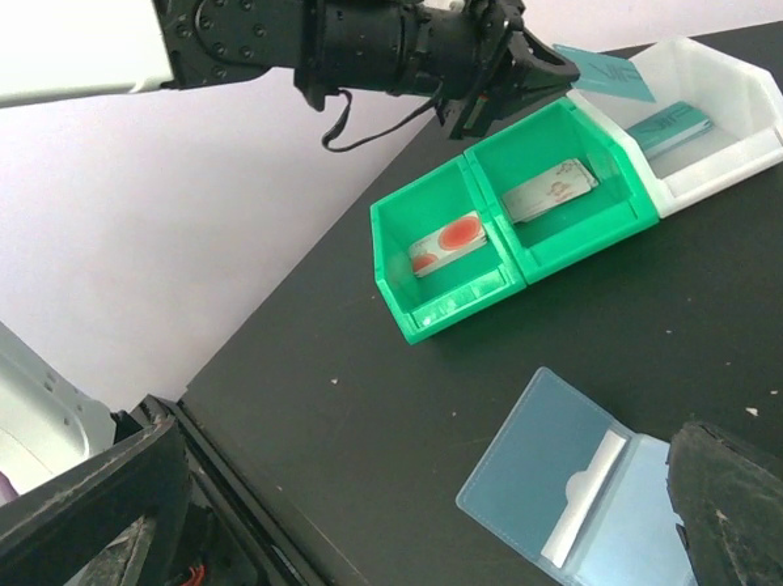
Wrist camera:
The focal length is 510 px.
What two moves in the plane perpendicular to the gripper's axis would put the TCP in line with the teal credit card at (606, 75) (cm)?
Shift 14.7 cm to the right and 3.6 cm up.
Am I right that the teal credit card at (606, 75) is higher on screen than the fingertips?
Yes.
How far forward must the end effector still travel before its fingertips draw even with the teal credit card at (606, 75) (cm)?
Looks like 37.5 cm.
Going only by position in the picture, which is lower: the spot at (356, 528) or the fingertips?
The spot at (356, 528) is lower in the picture.
